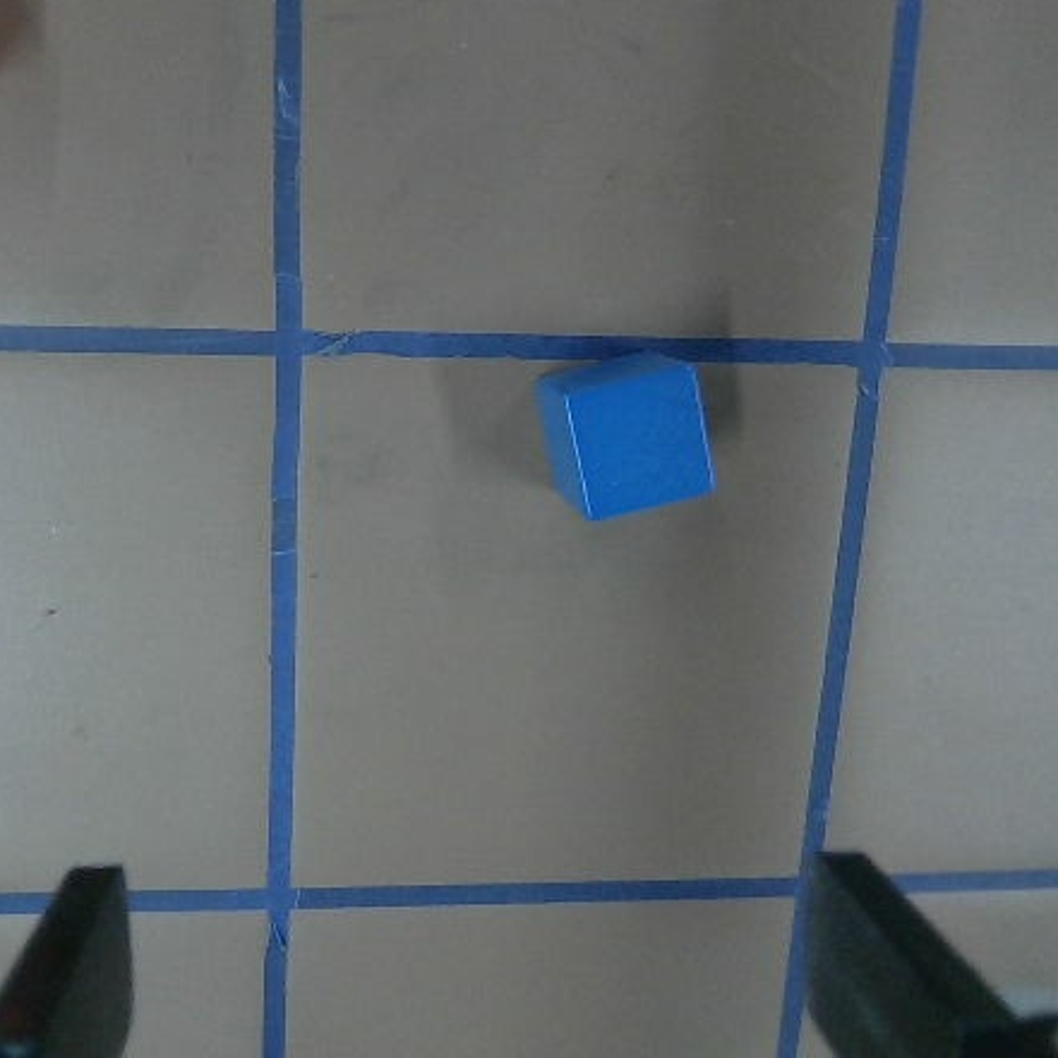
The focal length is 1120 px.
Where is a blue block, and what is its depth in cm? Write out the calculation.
Position in the image: (624, 423)
Edge pixels: (611, 360), (643, 507)
Apparent size = √((643 − 611)² + (507 − 360)²) = 150 px
True size ≈ 5.7 cm
Depth = focal length × true size / apparent size = 1120 × 5.7 / 150 = 42.6 cm
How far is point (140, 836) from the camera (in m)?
0.470
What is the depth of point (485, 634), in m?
0.464
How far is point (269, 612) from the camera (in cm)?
45.5
